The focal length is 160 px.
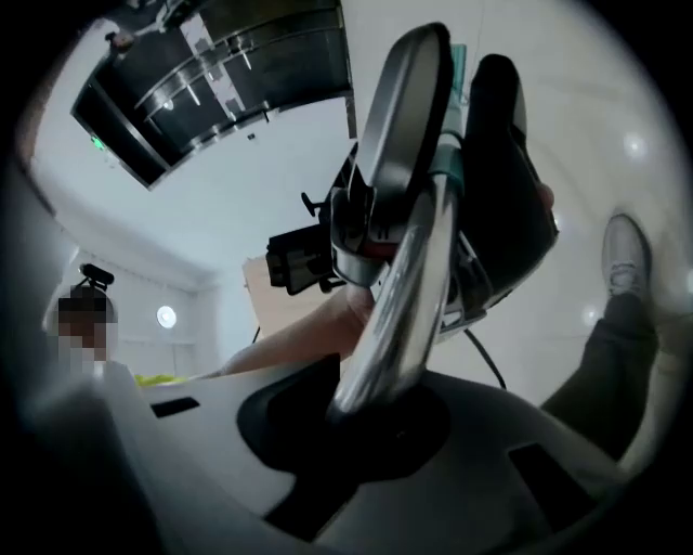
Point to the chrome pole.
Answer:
[402, 281]

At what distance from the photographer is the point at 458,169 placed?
111 mm

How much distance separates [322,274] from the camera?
3.988 ft
